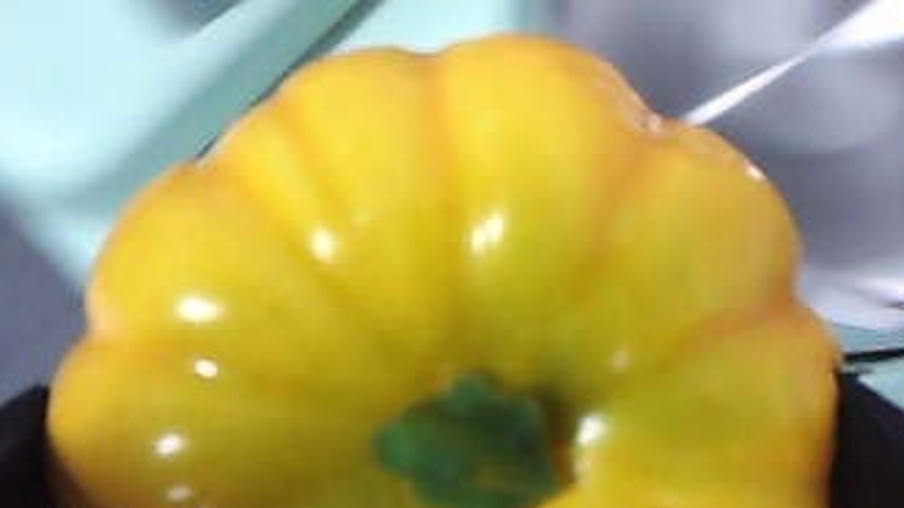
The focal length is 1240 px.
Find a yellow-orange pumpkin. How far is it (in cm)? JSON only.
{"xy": [454, 407], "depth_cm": 9.9}
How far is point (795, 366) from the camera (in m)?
0.106
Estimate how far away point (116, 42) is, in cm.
27.8
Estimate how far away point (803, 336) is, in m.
0.109
